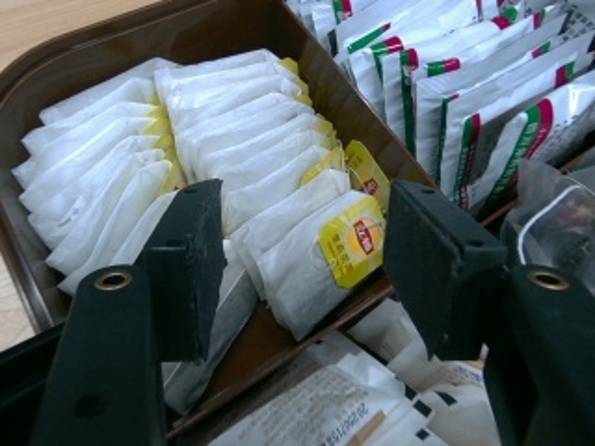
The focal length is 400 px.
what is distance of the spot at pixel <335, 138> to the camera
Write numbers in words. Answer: Seventeen centimetres.
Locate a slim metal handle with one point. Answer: Slim metal handle not visible.
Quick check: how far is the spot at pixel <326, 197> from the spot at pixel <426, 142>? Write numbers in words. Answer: Four centimetres.
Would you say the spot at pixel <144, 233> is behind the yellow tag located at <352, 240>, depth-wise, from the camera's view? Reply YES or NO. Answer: NO.
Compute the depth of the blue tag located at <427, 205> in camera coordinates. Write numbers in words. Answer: Not found.
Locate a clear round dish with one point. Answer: Not in this picture.
